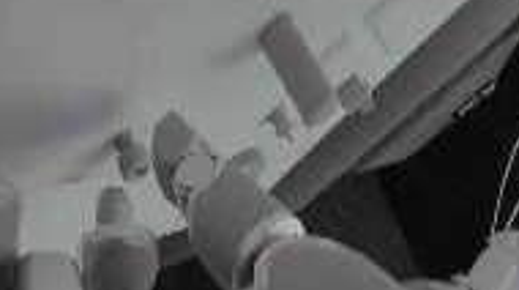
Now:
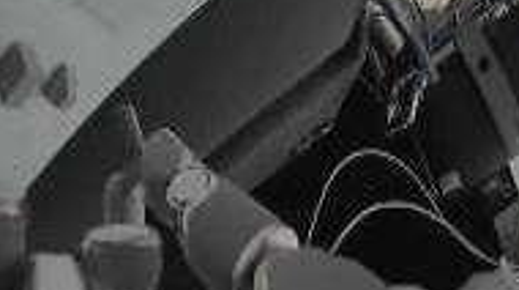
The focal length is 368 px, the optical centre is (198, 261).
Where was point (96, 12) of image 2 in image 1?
[388, 47]
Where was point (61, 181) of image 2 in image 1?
[313, 155]
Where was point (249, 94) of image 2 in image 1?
[441, 75]
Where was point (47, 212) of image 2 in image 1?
[294, 179]
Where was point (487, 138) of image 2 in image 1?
out of view
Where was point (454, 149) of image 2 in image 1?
out of view
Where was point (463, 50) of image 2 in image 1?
out of view
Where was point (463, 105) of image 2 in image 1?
out of view
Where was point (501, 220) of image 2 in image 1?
out of view
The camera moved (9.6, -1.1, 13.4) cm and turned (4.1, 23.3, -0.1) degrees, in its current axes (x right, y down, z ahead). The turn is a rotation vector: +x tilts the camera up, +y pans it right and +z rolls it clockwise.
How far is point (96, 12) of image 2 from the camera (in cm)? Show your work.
Same point in image 1: (388, 47)
Lens distortion: too large to triangulate
Estimated depth ~ 18.2 cm
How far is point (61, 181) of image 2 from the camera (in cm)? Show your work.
Same point in image 1: (313, 155)
Lens distortion: too large to triangulate
Estimated depth ~ 36.3 cm
